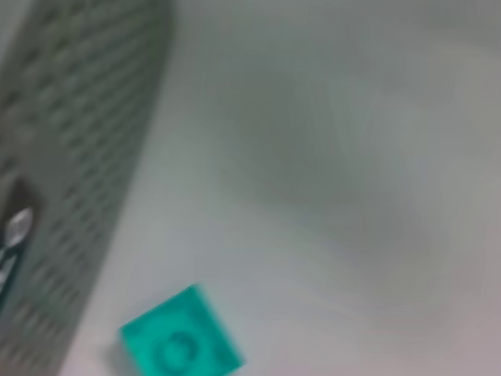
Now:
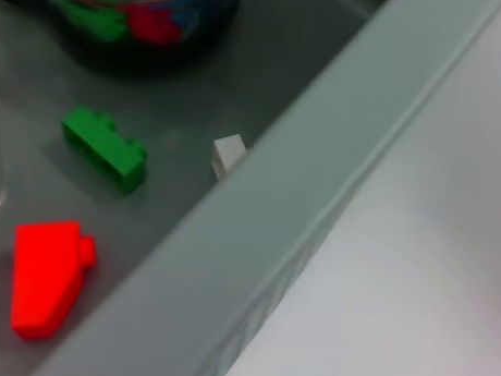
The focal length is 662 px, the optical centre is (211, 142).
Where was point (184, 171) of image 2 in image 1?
out of view
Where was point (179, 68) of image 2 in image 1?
out of view
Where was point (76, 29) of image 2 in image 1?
out of view
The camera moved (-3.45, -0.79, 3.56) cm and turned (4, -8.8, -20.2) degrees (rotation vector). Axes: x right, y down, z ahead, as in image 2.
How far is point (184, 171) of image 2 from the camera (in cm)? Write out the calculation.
In image 1: out of view, so can't triangulate
Depth ≈ 22.3 cm
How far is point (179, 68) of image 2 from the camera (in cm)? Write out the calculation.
In image 1: out of view, so can't triangulate
Depth ≈ 23.9 cm
